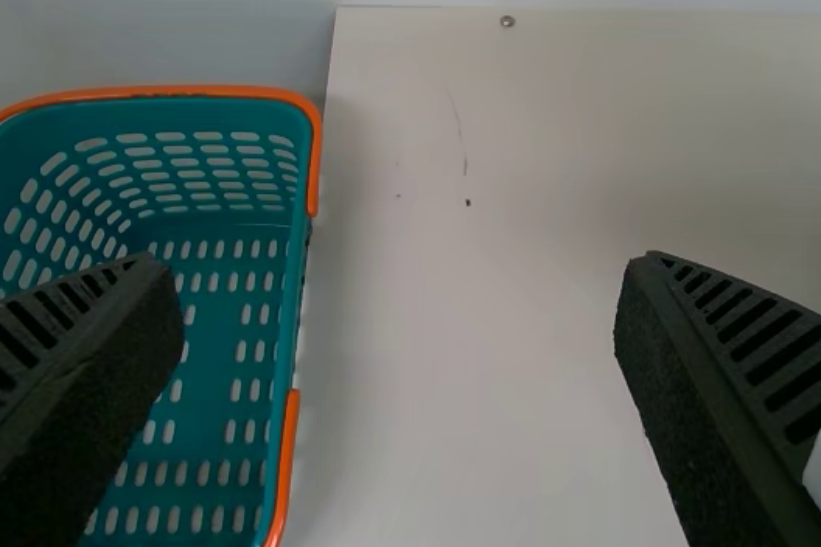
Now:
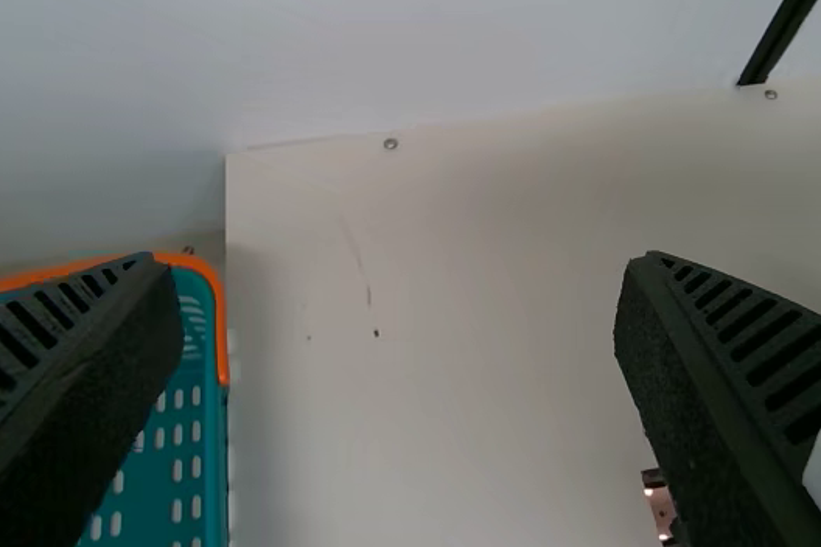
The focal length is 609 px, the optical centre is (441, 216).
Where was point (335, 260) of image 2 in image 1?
[434, 126]
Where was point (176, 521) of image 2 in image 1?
[239, 360]
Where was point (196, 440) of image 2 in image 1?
[268, 289]
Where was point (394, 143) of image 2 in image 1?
[510, 21]
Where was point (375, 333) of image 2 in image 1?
[466, 201]
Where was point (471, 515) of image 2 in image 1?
[542, 394]
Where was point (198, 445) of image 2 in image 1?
[270, 293]
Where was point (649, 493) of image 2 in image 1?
hidden
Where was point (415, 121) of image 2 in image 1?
[537, 3]
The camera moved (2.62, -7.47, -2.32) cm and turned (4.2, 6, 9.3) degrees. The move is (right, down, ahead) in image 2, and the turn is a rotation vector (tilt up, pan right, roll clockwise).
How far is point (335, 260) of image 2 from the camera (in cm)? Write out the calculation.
In image 1: (434, 126)
Lens distortion: small
With the camera's turn undone = (434, 126) rotated by (-4.2, -6, -9.3) degrees = (360, 178)
Parallax in y = 178 - 260 = -82 px
Pixels from centre = 178 - 216 = -38 px
Depth = (focal length * move down - pixels from centre * move ahead) / parallax = (609 * (-7.47) - (-38) * (-2.32)) / (-82) = (-4549.23 - 88.16) / (-82) = -4637.39 / (-82) = 56.6 cm
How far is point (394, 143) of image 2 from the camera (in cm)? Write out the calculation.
In image 1: (510, 21)
Lens distortion: small
With the camera's turn undone = (510, 21) rotated by (-4.2, -6, -9.3) degrees = (417, 66)
Parallax in y = 66 - 143 = -77 px
Pixels from centre = 66 - 216 = -150 px
Depth = (focal length * move down - pixels from centre * move ahead) / parallax = (609 * (-7.47) - (-150) * (-2.32)) / (-77) = (-4549.23 - 348) / (-77) = -4897.23 / (-77) = 63.6 cm
